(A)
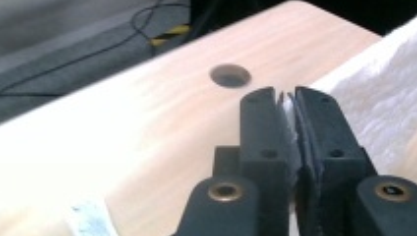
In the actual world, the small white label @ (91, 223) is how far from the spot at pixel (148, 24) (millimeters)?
1636
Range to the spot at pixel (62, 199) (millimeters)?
364
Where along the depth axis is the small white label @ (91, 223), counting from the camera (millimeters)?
348
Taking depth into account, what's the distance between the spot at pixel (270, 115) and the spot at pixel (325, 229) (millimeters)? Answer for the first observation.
27
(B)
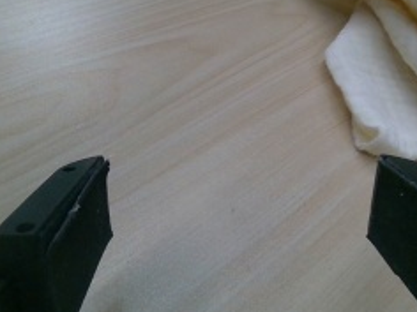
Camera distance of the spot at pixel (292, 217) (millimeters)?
161
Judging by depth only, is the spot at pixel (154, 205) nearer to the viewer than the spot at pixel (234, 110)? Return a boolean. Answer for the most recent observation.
True
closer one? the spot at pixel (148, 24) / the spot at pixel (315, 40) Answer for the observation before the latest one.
spot at pixel (315, 40)
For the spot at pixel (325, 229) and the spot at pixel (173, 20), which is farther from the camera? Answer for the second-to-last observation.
spot at pixel (173, 20)
